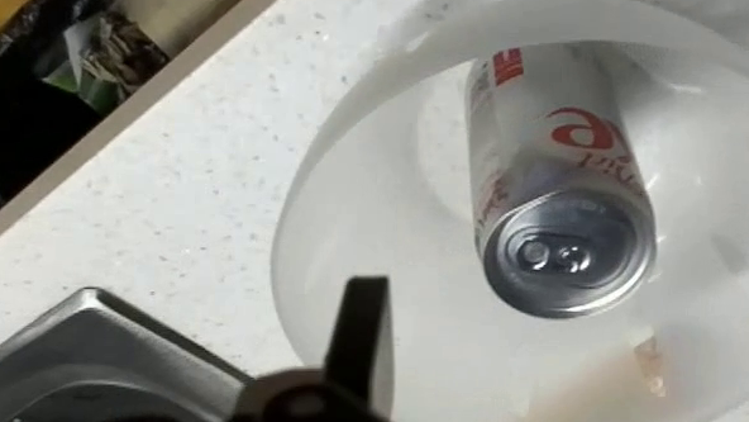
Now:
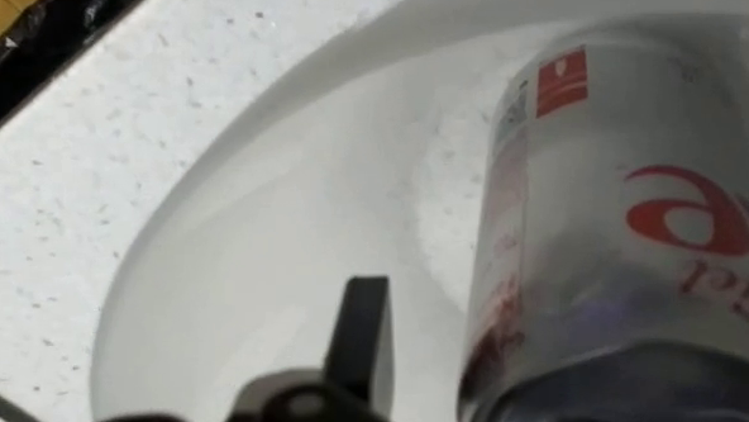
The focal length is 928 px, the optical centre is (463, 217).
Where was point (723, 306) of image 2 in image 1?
[599, 171]
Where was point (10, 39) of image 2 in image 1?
[7, 36]
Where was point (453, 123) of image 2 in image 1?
[438, 90]
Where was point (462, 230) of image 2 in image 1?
[445, 157]
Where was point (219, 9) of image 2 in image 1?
[292, 31]
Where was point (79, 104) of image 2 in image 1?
[197, 95]
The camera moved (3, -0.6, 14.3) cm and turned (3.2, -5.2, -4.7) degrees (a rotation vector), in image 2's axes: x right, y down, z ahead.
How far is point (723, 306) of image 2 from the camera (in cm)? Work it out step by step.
Same point in image 1: (599, 171)
Lens distortion: small
Corrected for the turn = (599, 171) rotated by (-3.2, 5.2, 4.7) degrees = (687, 237)
Parallax in y = 237 - 306 = -69 px
Pixels from centre = 237 - 217 = 20 px
Depth = (focal length · move down - pixels from centre · move ahead) / parallax = (928 · (-0.6) - 20 · 14.3) / (-69) = (-556.8 - 286) / (-69) = -842.8 / (-69) = 12.2 cm
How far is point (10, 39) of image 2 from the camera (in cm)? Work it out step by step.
Same point in image 1: (7, 36)
Lens distortion: small
Corrected for the turn = (7, 36) rotated by (-3.2, 5.2, 4.7) degrees = (124, 64)
Parallax in x = 124 - 10 = 114 px
Pixels from centre = 124 - 463 = -339 px
Depth = (focal length · move right - pixels from centre · move ahead) / parallax = (928 · 3 - (-339) · 14.3) / 114 = (2784 - (-4847.7)) / 114 = 7631.7 / 114 = 66.9 cm
